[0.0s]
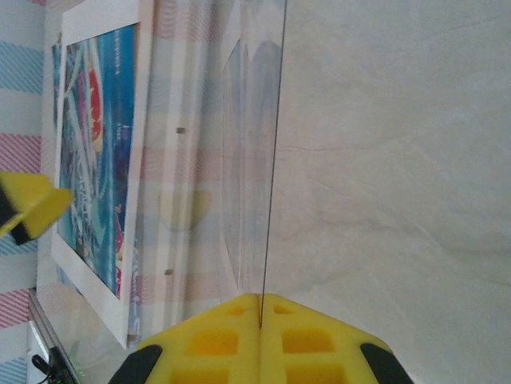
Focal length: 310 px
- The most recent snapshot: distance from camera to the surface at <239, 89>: 22.1 cm.
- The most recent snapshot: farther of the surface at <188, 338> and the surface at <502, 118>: The surface at <502, 118>.
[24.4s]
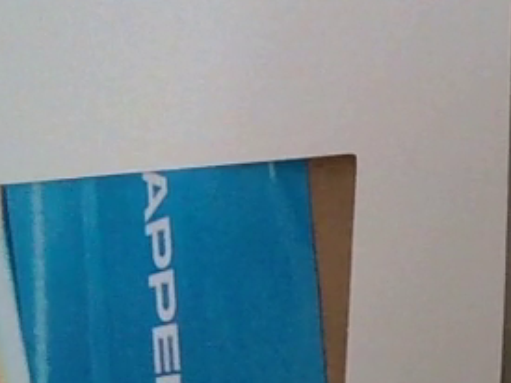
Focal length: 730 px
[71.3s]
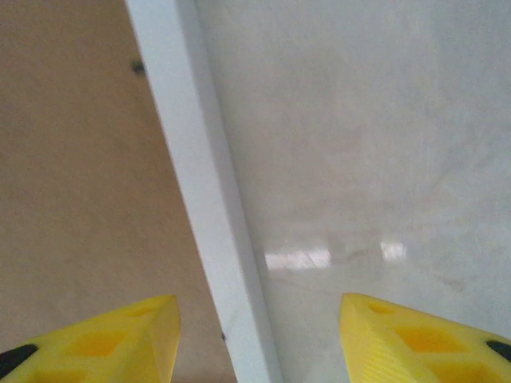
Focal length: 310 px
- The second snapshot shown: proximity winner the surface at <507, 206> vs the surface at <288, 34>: The surface at <507, 206>.
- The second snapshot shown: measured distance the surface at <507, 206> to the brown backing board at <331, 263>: 3.1 cm.
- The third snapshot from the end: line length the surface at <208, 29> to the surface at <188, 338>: 24.1 cm.
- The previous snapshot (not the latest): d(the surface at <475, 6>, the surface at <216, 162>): 5.5 cm.
